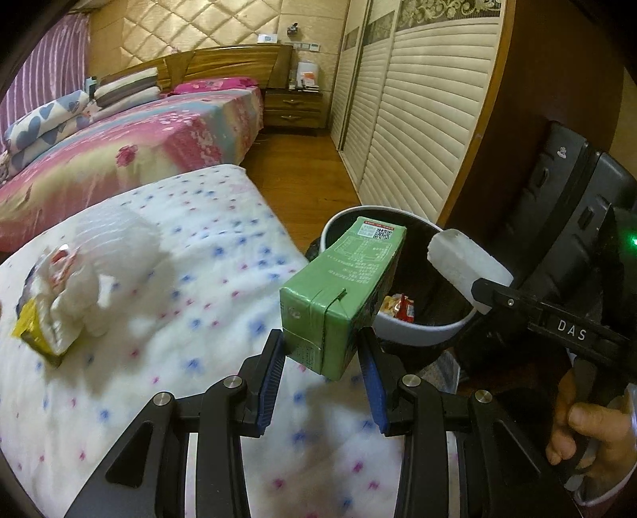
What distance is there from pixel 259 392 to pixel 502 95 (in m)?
0.68

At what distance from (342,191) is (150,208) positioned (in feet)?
4.18

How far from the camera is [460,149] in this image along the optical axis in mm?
506

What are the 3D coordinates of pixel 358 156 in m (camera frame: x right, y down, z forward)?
(0.216, -0.699, 1.381)

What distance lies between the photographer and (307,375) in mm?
151

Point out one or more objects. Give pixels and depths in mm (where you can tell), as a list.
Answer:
- nightstand (292, 108): 1796 mm
- green carton (342, 294): 100 mm
- dotted white quilt (178, 286): 192 mm
- pink floral bed (139, 148): 459 mm
- yellow packet (30, 326)
- trash bin (422, 334)

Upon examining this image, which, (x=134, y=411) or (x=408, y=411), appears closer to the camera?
(x=408, y=411)

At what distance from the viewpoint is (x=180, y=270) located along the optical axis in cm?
20.5

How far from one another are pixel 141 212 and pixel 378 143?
3.547 feet

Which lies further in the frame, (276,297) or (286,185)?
(286,185)

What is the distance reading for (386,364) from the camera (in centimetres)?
8.6

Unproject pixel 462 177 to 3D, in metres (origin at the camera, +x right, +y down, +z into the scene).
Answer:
(0.349, -0.238, 0.519)

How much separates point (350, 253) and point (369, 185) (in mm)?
1177

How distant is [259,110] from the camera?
5.256ft

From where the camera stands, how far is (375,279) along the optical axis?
10.9 centimetres

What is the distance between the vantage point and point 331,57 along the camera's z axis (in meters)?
1.62

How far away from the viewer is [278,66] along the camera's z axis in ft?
5.24

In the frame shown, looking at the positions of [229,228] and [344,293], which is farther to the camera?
[229,228]
